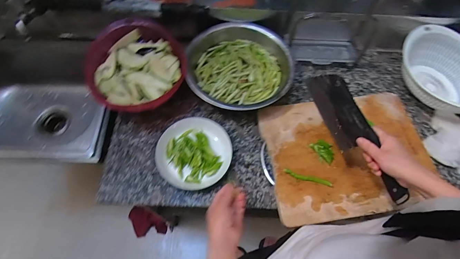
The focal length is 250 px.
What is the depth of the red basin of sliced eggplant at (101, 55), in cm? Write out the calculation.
Opposite edges: (84, 64), (186, 64)
Actual size ≈ 25.7 cm
Apparent size = 186 - 84 = 102 px
Depth = focal length × actual size / apparent size = 250 × 25.7 / 102 = 63.0 cm
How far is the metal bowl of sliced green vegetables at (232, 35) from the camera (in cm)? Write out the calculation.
Opposite edges: (187, 66), (294, 66)
Actual size ≈ 28.4 cm
Apparent size = 294 - 187 = 107 px
Depth = focal length × actual size / apparent size = 250 × 28.4 / 107 = 66.4 cm
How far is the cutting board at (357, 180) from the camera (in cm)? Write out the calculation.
Opposite edges: (274, 188), (433, 162)
Actual size ≈ 39.2 cm
Apparent size = √((433 - 274)² + (188 - 162)²) = 161 px
Depth = focal length × actual size / apparent size = 250 × 39.2 / 161 = 60.9 cm
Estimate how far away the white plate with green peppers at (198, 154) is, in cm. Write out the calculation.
Opposite edges: (155, 153), (232, 153)
Actual size ≈ 18.1 cm
Apparent size = 232 - 155 = 77 px
Depth = focal length × actual size / apparent size = 250 × 18.1 / 77 = 58.8 cm
